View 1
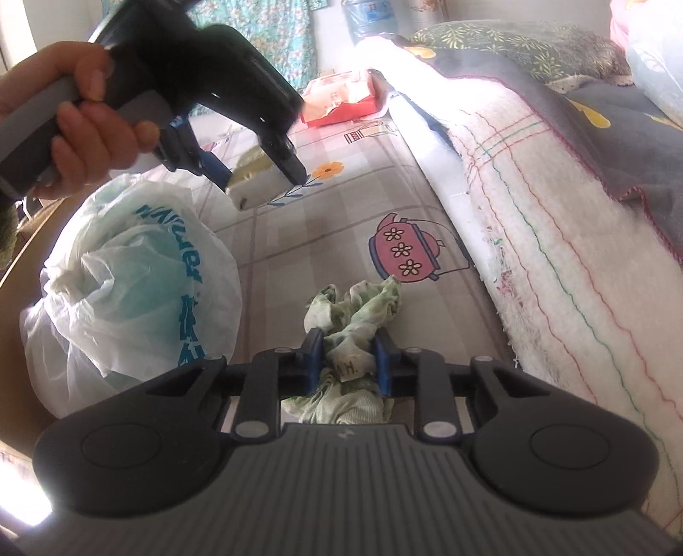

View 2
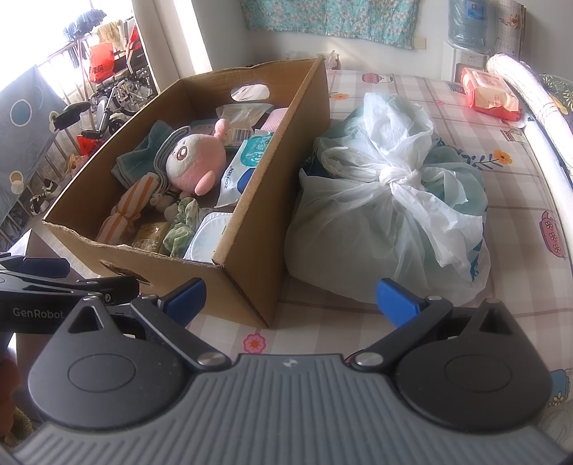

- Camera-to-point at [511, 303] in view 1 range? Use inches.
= 7.0
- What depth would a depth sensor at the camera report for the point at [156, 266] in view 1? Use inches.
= 7.1
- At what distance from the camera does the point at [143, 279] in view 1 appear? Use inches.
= 6.8
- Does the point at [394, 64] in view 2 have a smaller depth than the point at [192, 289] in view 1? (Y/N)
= N
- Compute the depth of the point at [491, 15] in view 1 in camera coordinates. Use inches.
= 54.8
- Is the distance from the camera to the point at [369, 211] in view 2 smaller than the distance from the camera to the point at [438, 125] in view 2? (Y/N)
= Y
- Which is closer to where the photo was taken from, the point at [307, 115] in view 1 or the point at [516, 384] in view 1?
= point at [516, 384] in view 1
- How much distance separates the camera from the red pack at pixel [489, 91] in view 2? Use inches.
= 16.5
